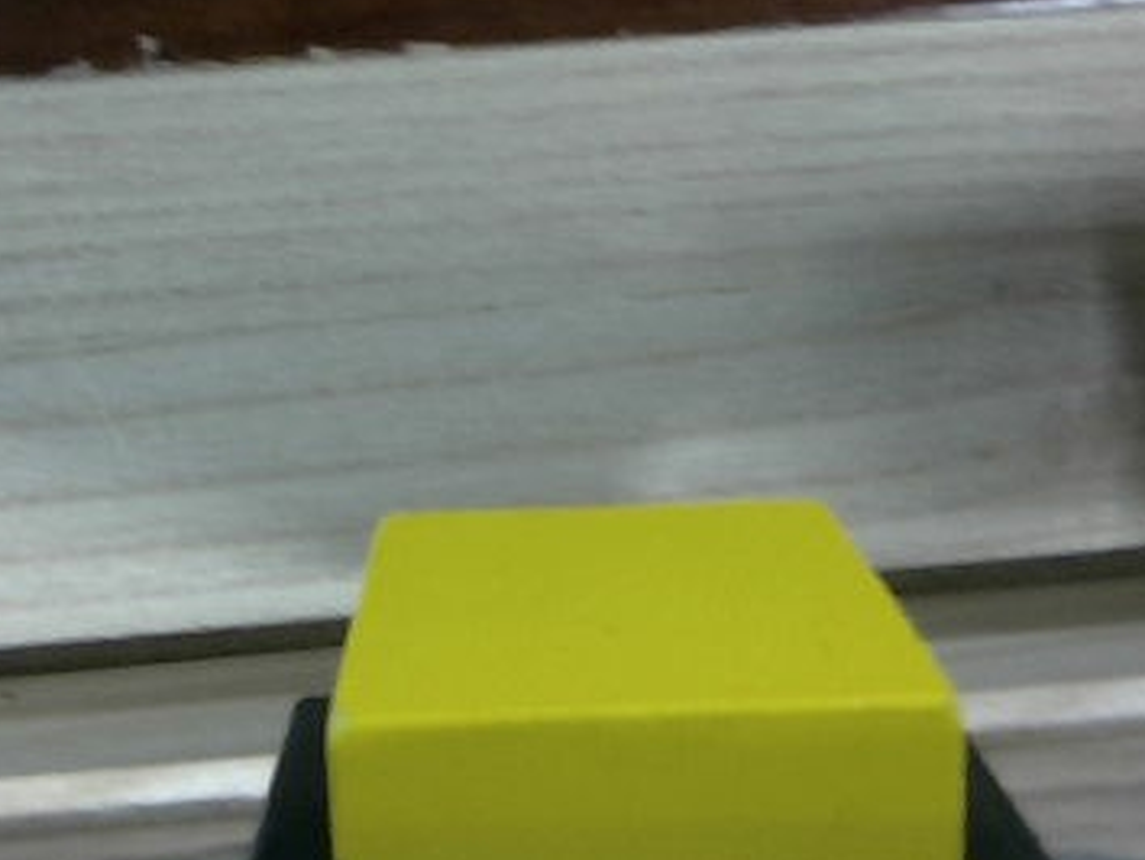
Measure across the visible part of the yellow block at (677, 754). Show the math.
Physical size ≈ 5.1 cm
Edges: (331, 754), (962, 754)
Size in pixels = 962 − 331 = 631 px
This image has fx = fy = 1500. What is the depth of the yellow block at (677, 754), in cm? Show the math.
Depth = focal length × physical size / size in pixels = 1500 × 5.1 / 631 = 12.1 cm
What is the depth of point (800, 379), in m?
0.208
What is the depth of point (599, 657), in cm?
13.0
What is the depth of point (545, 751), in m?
0.120
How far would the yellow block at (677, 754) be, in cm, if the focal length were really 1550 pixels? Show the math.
Depth = focal length × physical size / size in pixels = 1550 × 5.1 / 631 = 12.5 cm
